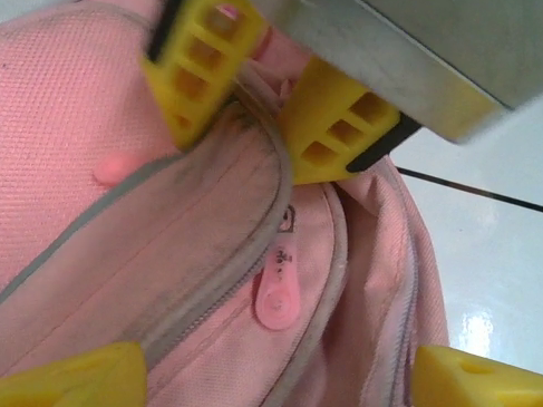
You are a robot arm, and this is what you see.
Report the depth value at point (303,147). Report lengths in millimetres. No need to be exact. 139 mm
Which one's nearer, point (475,207) or point (145,181)? Point (145,181)
i need the depth for point (240,52)
Report lengths in millimetres. No need to be exact. 117 mm
what is distance of point (170,170) to the camera
Report lengths in millimetres. No need to be exact. 143 mm
Estimate the true distance between point (475,207) and point (145,181). Report lengths in millimetres. No need to be exact. 162 mm
Please report the distance between the lens and point (2,192). Report lengths in millimetres. No need to be exact. 137 mm
What's the as-the-crow-flies distance from point (170,170) to point (240,52) in millimetres? No need to be exact. 46 mm
